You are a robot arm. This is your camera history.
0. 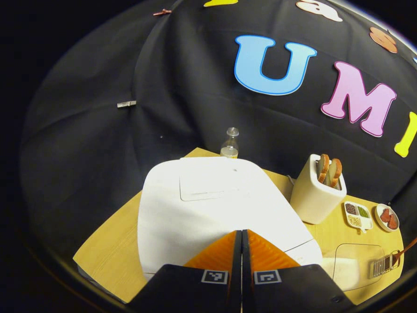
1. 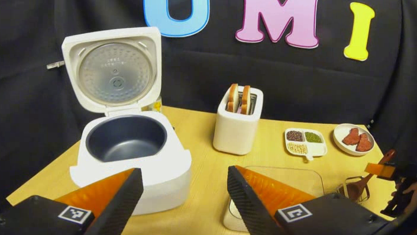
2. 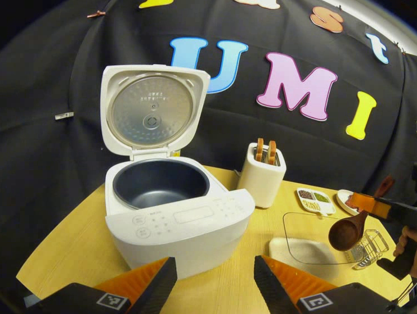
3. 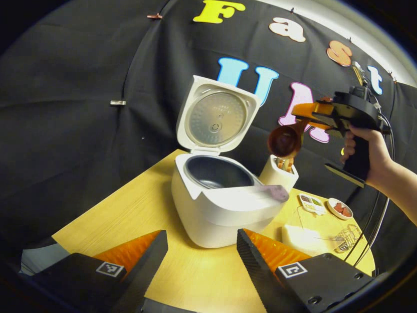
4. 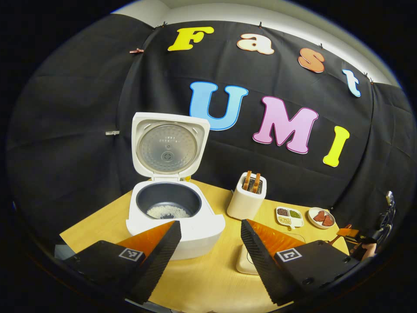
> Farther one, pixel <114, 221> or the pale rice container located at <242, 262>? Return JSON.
{"estimate": "pixel <114, 221>"}
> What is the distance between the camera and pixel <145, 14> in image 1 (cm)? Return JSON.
{"estimate_cm": 65.0}
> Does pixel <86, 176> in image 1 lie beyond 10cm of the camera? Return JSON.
{"estimate": true}
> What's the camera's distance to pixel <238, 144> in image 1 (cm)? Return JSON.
{"estimate_cm": 56.6}
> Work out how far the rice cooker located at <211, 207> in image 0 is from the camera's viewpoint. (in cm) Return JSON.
{"estimate_cm": 20.0}
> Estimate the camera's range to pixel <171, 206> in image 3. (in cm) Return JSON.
{"estimate_cm": 45.5}
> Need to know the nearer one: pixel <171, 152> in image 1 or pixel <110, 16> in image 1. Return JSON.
{"estimate": "pixel <171, 152> in image 1"}
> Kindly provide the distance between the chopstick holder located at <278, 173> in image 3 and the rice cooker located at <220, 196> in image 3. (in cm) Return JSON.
{"estimate_cm": 38.7}
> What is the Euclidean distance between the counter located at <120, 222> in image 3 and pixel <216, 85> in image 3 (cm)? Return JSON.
{"estimate_cm": 47.8}
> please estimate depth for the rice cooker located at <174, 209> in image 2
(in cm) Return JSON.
{"estimate_cm": 23.0}
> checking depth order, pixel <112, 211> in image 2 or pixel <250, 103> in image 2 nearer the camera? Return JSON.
{"estimate": "pixel <112, 211> in image 2"}
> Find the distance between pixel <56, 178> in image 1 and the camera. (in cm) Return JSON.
{"estimate_cm": 40.4}
